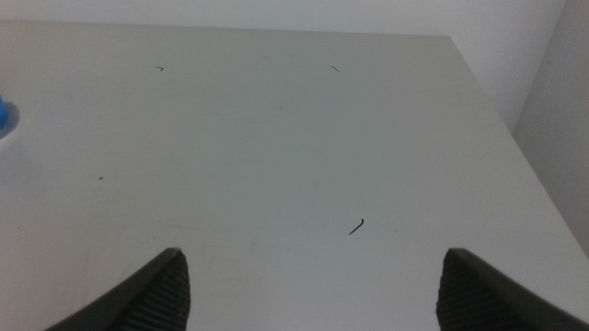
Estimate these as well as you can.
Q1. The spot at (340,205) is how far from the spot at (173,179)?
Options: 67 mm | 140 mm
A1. 140 mm

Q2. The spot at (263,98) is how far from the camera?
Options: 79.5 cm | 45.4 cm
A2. 45.4 cm

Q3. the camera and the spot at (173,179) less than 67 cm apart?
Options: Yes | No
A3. Yes

